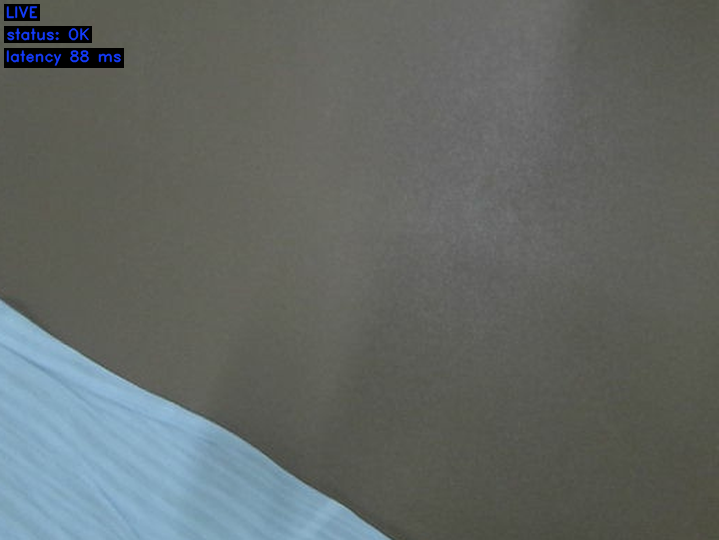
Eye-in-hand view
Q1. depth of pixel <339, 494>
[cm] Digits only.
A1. 20.2

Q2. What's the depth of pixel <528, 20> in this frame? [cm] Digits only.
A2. 26.1

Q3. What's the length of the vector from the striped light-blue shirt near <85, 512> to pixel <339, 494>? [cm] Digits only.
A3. 8.0

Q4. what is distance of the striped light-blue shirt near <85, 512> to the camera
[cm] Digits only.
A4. 20.1

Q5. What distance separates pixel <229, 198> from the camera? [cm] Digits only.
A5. 23.7

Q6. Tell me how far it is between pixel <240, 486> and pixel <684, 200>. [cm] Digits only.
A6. 18.4

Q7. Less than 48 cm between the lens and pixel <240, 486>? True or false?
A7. True.

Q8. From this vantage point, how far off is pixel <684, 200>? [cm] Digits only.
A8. 23.3

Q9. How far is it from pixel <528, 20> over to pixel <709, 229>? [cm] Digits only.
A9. 10.8

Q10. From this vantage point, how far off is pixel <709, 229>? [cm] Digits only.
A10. 22.9

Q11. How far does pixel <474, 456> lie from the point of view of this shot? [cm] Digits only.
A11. 20.5

